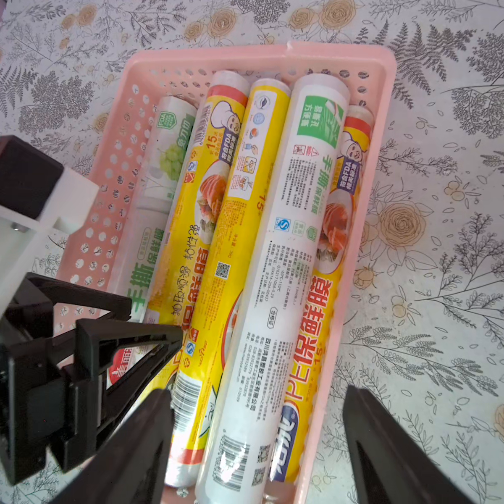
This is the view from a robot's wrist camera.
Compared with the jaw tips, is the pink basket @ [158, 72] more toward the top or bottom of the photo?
top
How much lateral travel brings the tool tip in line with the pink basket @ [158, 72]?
0.105m left
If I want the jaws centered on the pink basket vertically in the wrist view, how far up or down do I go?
0.109m up
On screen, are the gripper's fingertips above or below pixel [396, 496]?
above
